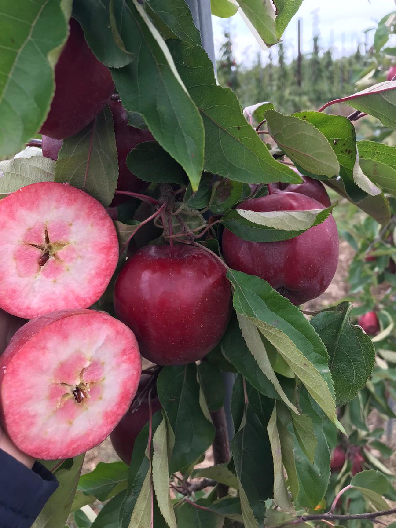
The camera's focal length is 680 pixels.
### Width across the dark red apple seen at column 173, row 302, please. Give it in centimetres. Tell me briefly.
roughly 7.6cm

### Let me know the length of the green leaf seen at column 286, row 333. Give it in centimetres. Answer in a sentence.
I'd say 10.6cm.

